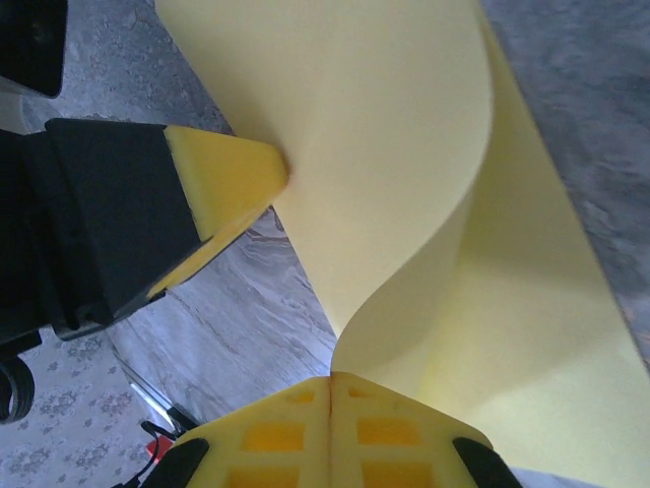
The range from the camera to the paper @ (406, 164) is 4 inches.
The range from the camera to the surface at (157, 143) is 4 inches.
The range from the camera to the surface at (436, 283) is 5 inches.
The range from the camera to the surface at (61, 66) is 6 inches.
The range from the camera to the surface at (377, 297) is 5 inches.
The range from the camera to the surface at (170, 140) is 4 inches.
